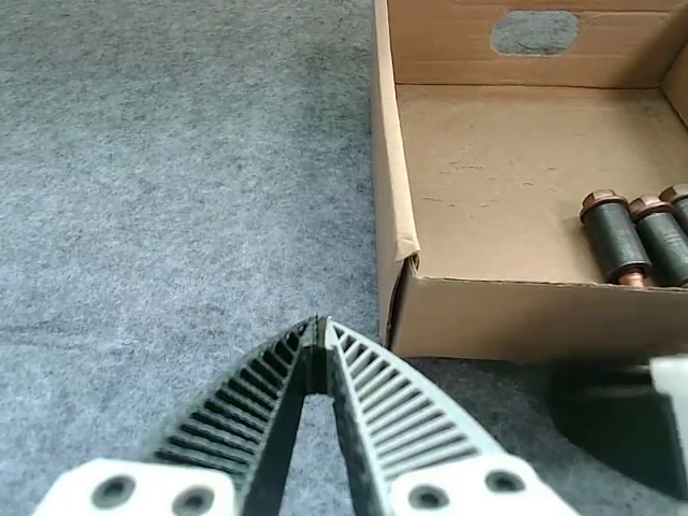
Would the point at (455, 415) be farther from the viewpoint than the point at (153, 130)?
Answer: No
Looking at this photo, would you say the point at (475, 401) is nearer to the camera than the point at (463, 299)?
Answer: No
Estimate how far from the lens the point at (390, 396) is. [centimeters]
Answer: 10.0 centimeters
